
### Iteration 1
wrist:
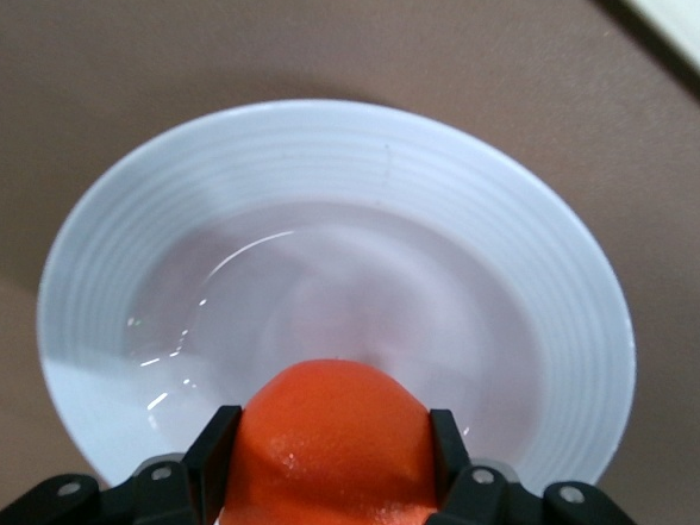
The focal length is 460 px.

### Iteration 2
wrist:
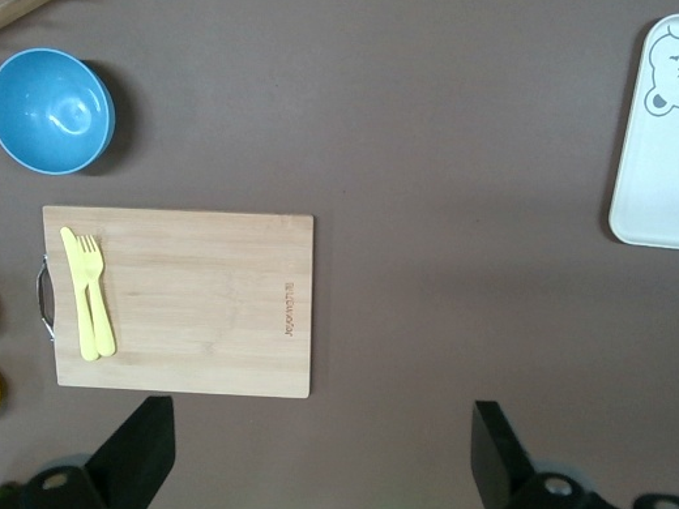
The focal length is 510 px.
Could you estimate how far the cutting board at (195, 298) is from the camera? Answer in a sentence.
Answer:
The camera is 63.9 cm from the cutting board at (195, 298).
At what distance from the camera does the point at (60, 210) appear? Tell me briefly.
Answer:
Around 62.3 cm.
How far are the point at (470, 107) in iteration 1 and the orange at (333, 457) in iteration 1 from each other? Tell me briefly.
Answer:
11.7 cm or so.
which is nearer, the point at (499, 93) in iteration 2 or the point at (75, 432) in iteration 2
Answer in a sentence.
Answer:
That would be the point at (499, 93) in iteration 2.
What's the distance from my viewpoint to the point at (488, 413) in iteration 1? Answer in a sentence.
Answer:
That's 18.4 cm.
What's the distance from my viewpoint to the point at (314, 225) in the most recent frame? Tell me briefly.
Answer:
Roughly 62.4 cm.
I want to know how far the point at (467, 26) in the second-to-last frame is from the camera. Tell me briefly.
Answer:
Depth: 14.3 cm.
